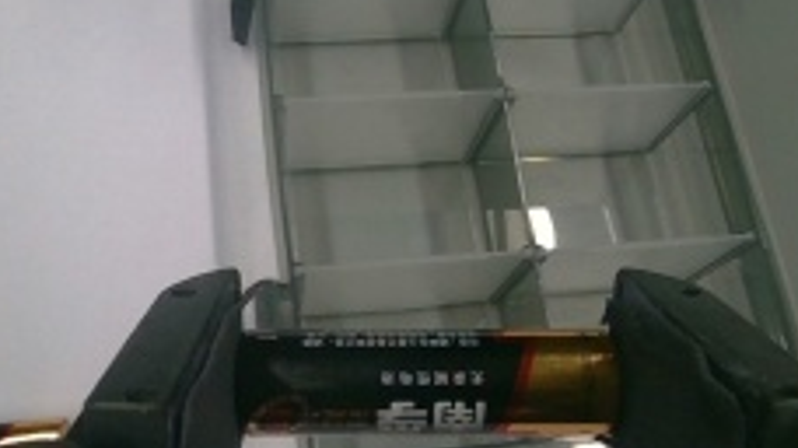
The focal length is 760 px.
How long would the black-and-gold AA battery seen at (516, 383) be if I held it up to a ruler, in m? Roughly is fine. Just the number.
0.04

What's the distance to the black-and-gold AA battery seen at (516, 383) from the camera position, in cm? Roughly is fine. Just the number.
8

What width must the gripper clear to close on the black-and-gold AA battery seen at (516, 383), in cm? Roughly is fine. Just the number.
1

